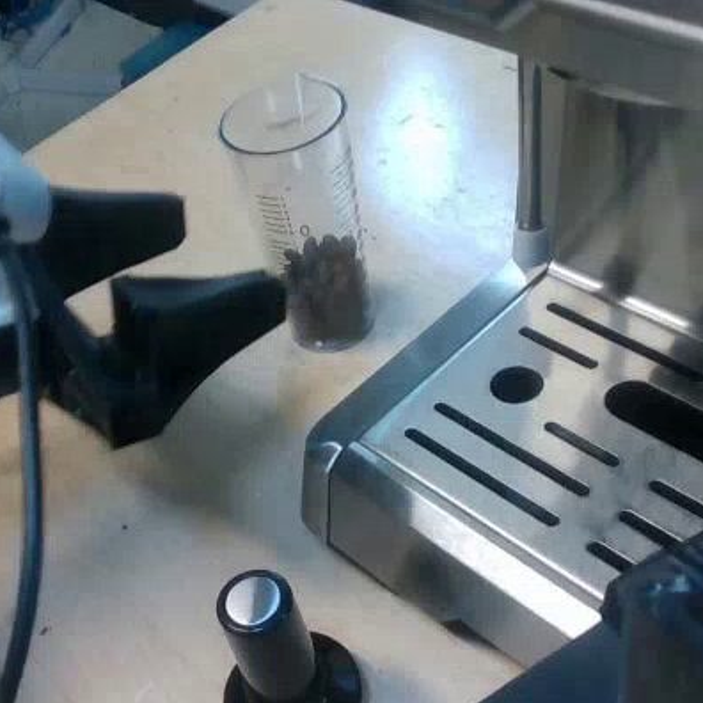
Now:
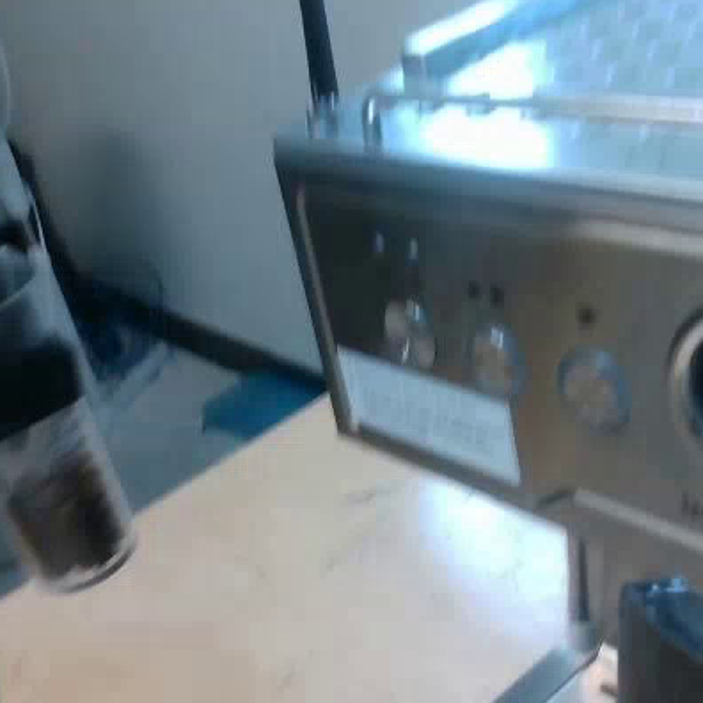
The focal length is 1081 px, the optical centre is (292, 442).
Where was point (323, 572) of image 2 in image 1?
[243, 208]
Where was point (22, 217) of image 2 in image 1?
out of view
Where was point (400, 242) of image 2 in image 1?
out of view
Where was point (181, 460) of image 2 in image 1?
hidden
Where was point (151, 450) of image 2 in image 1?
[67, 115]
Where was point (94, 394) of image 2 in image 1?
out of view
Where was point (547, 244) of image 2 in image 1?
out of view
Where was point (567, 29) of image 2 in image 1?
out of view
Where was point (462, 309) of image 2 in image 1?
out of view
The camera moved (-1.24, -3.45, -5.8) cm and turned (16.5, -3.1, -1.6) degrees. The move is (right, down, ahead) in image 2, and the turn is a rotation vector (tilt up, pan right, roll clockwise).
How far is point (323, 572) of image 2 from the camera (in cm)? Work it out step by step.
Same point in image 1: (243, 208)
Lens distortion: small
Without the rotation = (243, 208) rotated by (-16.5, 3.1, 1.6) degrees = (304, 523)
Parallax in y = 523 − 572 = -49 px
Pixels from centre = 523 − 442 = 81 px
Depth = (focal length × move down − pixels from centre × move ahead) / parallax = (1081 × (-3.45) − 81 × (-5.8)) / (-49) = (-3729.45 − (-469.8)) / (-49) = -3259.65 / (-49) = 66.5 cm
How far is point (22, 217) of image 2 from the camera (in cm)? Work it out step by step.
Same point in image 1: out of view, so can't triangulate
Estimated depth ≈ 202.2 cm
